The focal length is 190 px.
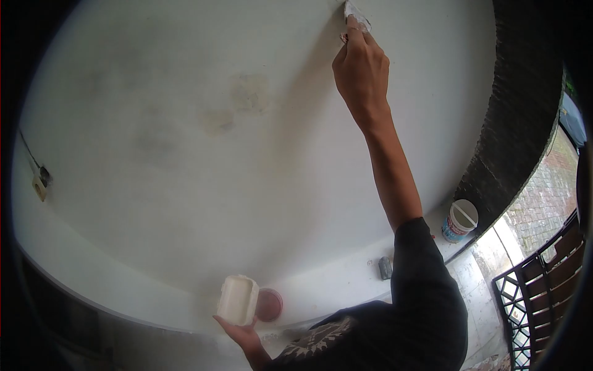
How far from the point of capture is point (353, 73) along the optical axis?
196 mm

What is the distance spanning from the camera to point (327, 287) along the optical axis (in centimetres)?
87.5

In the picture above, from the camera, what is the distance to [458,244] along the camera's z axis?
2.550 feet

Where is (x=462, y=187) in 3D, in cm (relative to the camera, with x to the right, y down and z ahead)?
(93.1, -1.5, 80.1)

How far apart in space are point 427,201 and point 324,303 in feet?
2.624

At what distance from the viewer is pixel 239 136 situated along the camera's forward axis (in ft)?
1.094

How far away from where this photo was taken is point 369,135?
24.2cm

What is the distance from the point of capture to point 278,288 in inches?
35.75

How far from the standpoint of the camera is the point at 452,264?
3.625ft

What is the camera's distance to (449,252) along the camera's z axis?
0.761m

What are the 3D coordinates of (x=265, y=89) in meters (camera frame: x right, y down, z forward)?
(-0.060, -0.167, 0.282)

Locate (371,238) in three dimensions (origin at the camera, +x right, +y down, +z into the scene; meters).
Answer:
(0.359, 0.248, 0.900)

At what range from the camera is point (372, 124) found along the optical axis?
228 mm
